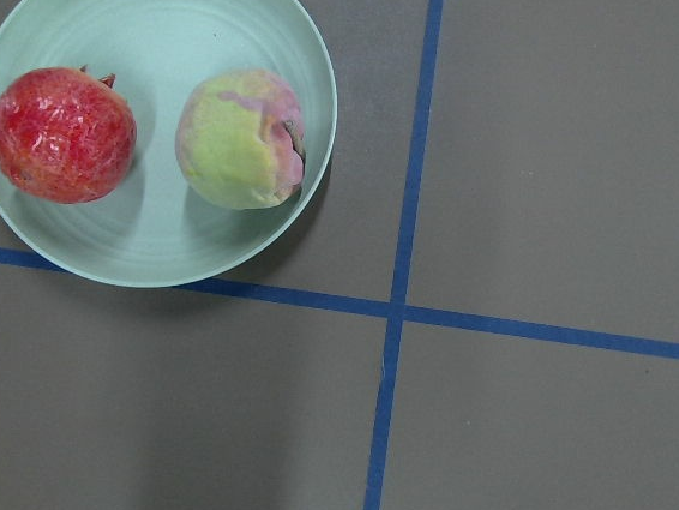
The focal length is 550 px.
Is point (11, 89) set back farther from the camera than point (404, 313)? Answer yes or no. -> no
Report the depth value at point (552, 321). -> 36.6cm
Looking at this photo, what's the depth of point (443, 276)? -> 36.7cm
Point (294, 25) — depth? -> 36.3cm
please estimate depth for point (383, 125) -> 37.8cm
